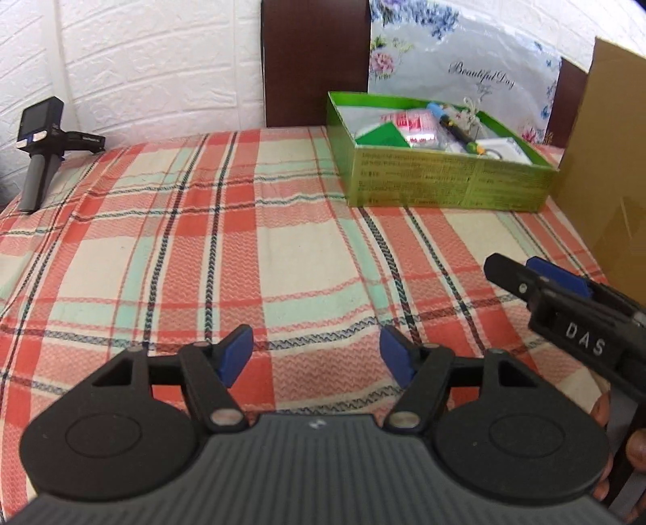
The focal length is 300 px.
Between pixel (430, 244) and pixel (328, 73), the one lying at greater depth is pixel (328, 73).
